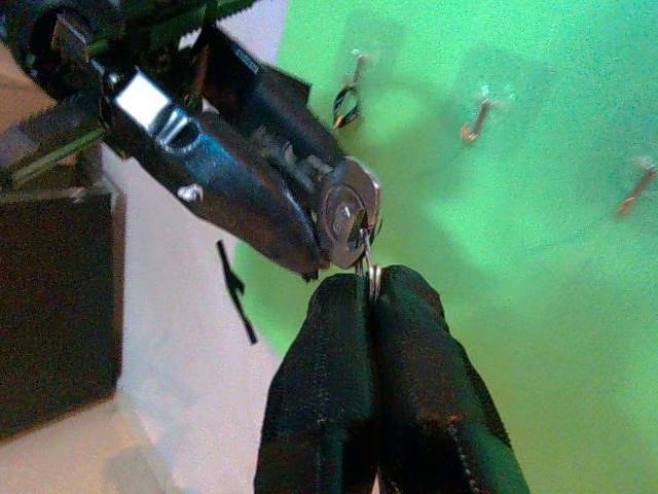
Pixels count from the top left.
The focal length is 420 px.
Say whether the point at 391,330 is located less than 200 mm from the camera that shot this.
yes
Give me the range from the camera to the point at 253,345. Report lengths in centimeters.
46.2 cm
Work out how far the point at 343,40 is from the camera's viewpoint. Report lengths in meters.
0.290 m
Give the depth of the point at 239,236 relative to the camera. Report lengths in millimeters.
105 mm
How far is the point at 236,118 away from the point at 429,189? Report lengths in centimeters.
17.2 cm
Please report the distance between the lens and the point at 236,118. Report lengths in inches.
4.7 in
